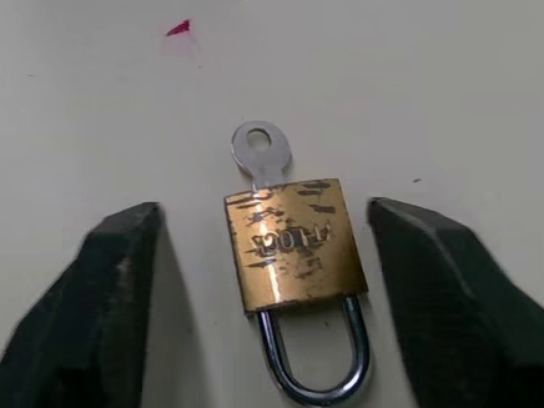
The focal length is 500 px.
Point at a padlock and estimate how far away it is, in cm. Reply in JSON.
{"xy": [295, 252], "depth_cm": 9.3}
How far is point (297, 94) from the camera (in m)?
0.120
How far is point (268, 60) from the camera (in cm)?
12.3
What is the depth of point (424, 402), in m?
0.080
